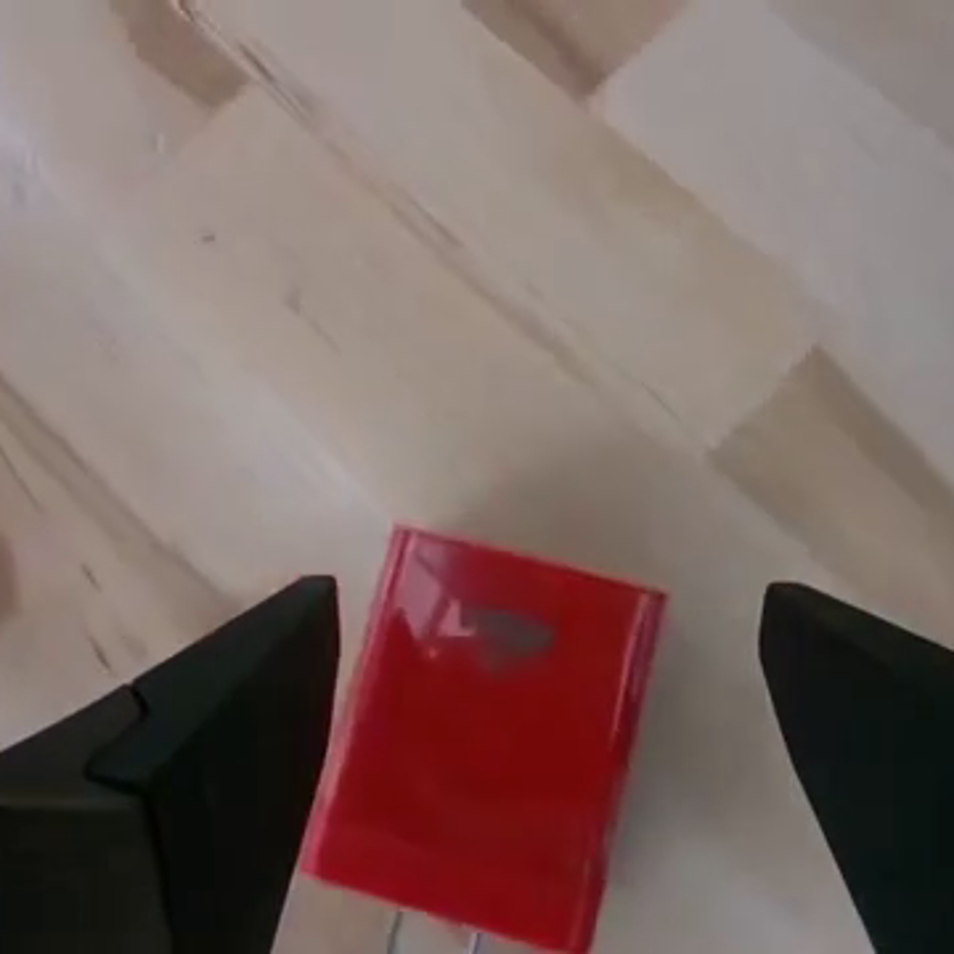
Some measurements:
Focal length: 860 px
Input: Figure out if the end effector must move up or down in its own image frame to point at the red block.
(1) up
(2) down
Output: (2) down
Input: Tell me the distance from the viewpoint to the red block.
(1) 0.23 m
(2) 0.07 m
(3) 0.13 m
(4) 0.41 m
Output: (3) 0.13 m
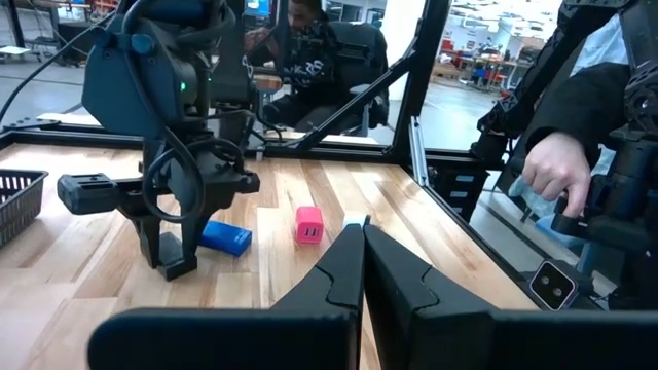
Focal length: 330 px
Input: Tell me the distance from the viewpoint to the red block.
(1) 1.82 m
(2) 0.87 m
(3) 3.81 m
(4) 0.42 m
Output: (4) 0.42 m
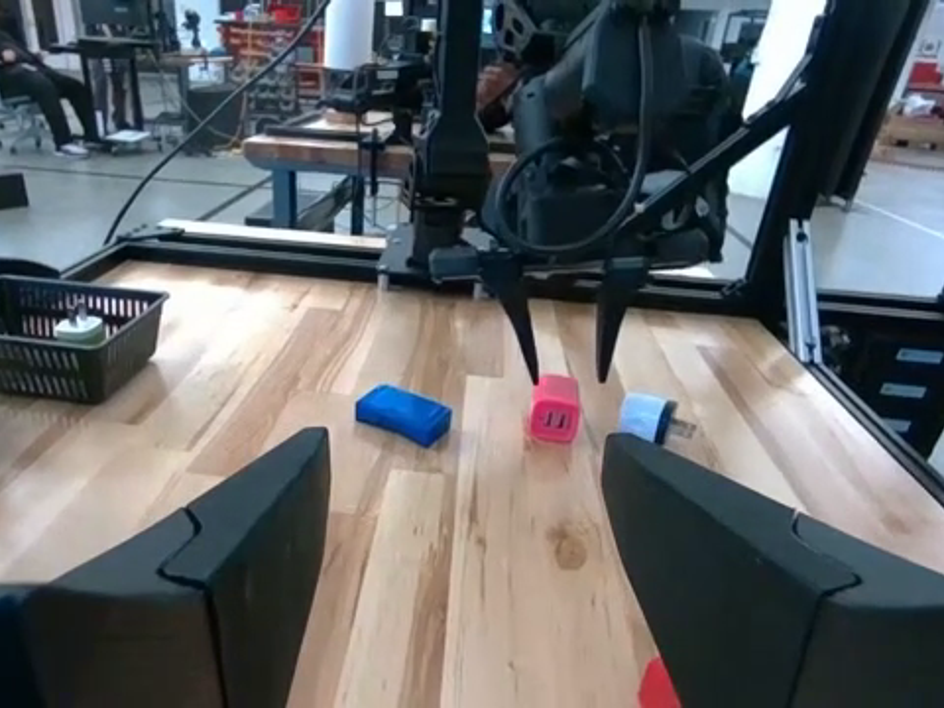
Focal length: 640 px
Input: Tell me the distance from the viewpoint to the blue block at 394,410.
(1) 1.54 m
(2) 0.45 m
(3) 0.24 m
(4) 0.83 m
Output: (2) 0.45 m
